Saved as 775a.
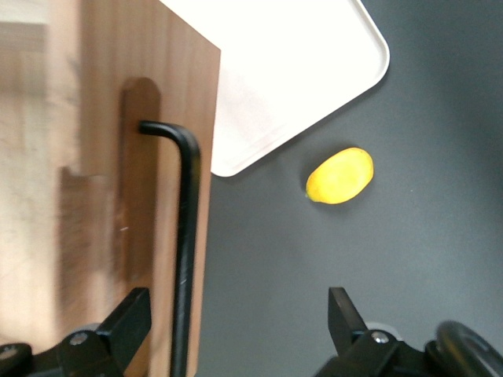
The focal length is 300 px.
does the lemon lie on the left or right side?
right

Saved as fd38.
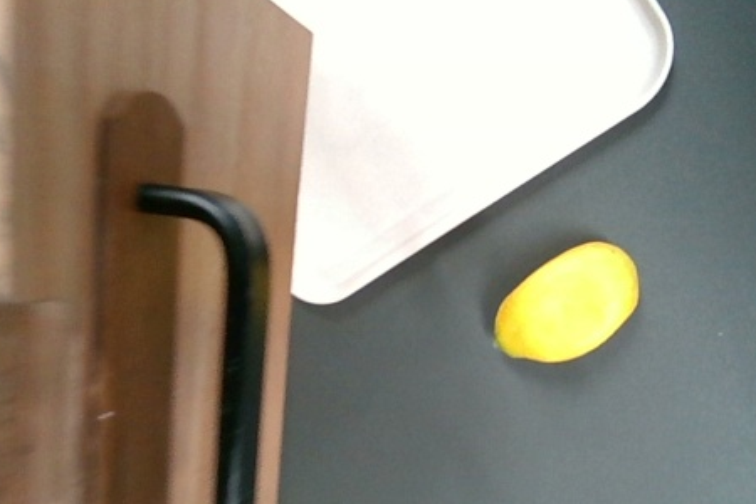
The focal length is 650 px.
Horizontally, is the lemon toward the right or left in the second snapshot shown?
right

